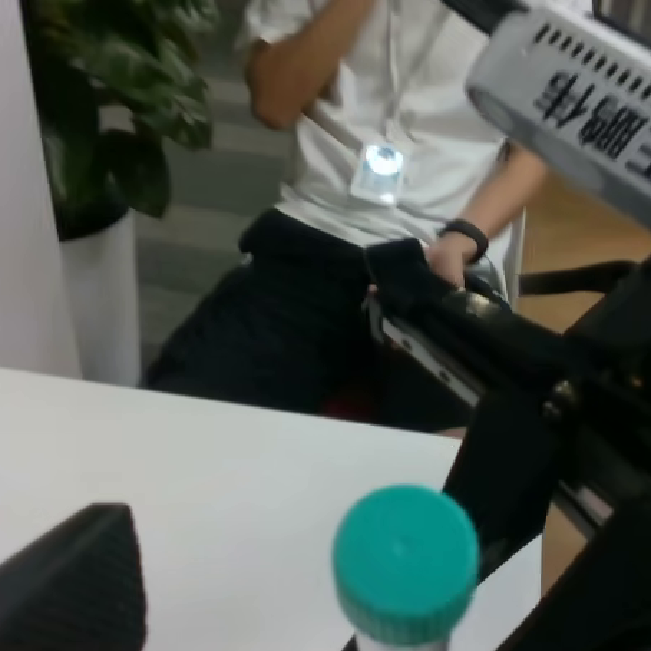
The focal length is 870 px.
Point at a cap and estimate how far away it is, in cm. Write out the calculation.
Location: (403, 564)
Opposite edges: (406, 485), (406, 645)
Size in pixels = 645 - 485 = 160 px
True size ≈ 2.3 cm
Distance from the camera = focal length · true size / size in pixels = 870 · 2.3 / 160 = 12.5 cm
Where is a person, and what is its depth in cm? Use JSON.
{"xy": [373, 172], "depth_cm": 99.8}
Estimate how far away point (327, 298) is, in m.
0.958
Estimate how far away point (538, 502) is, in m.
0.212
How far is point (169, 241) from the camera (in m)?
1.837
